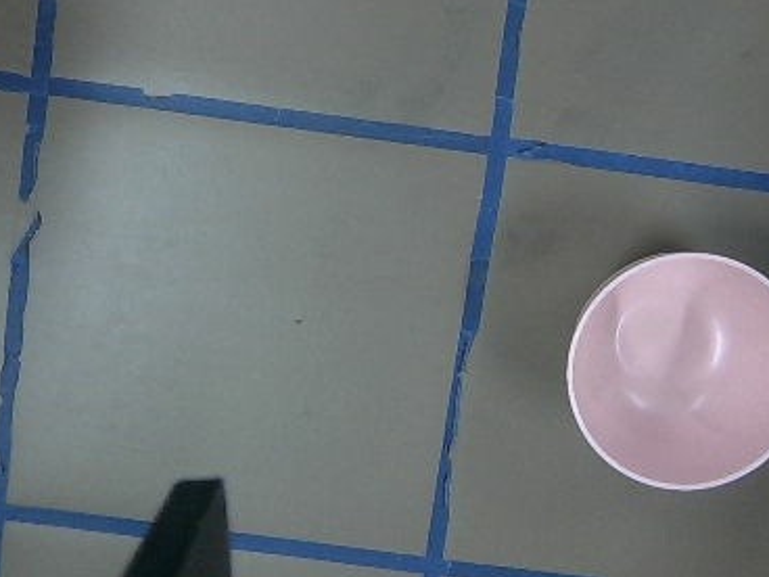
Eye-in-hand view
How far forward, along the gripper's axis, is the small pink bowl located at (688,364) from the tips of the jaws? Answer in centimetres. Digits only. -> 36.1
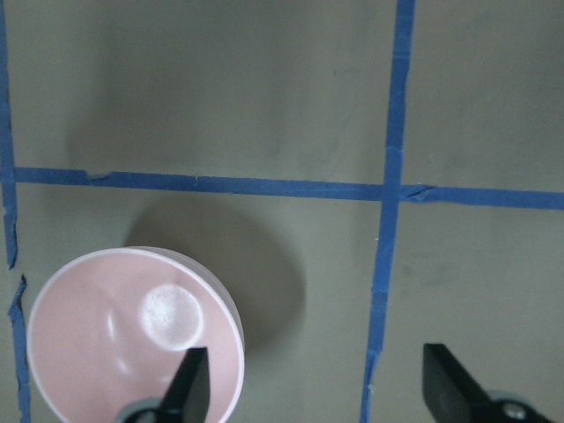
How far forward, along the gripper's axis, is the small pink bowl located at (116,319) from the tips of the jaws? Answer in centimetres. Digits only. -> 10.7
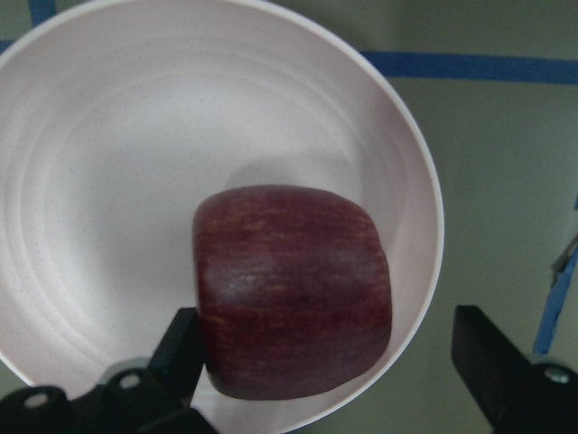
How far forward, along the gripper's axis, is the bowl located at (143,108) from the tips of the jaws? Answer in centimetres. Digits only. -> 2.3
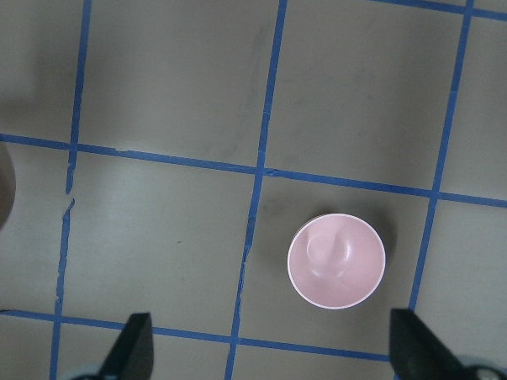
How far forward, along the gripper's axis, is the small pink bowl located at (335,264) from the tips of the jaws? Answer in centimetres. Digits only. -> 35.9
